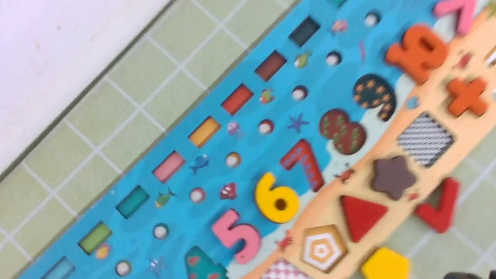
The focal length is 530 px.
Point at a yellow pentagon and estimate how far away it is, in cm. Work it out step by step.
Pixel: (384, 270)
Edges: (360, 270), (409, 270)
Size in the image = 409 - 360 = 49 px
Physical size ≈ 3.7 cm
Distance from the camera = focal length * physical size / size in the image = 530 * 3.7 / 49 = 40.0 cm
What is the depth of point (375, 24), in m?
0.46
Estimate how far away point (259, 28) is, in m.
0.47
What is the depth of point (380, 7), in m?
0.46
